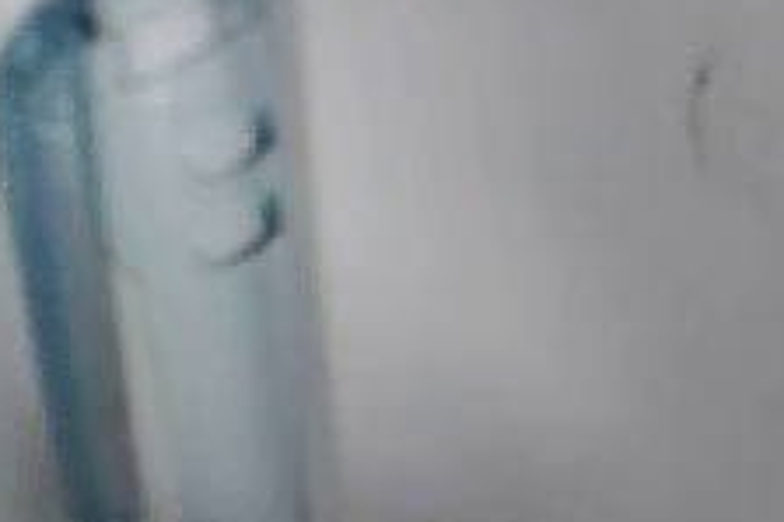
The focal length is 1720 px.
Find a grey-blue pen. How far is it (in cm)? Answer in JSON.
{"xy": [134, 92], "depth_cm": 9.6}
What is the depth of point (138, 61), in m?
0.10
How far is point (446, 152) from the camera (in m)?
0.10
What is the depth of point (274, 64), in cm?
10.0
